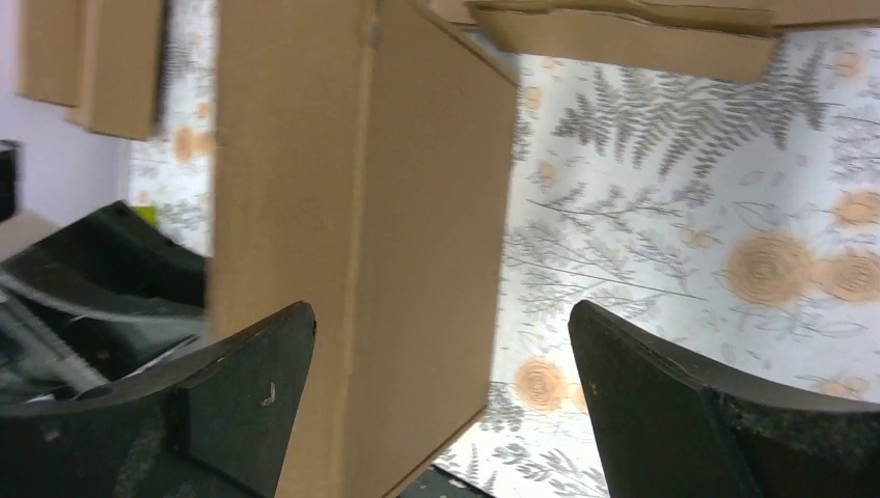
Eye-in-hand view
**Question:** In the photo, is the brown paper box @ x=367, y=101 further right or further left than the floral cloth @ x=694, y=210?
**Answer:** left

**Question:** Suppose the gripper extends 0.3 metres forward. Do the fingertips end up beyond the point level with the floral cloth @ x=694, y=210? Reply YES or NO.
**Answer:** YES

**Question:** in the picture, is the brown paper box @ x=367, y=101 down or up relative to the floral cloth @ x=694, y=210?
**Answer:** up

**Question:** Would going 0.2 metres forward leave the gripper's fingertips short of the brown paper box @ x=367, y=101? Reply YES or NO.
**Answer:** NO

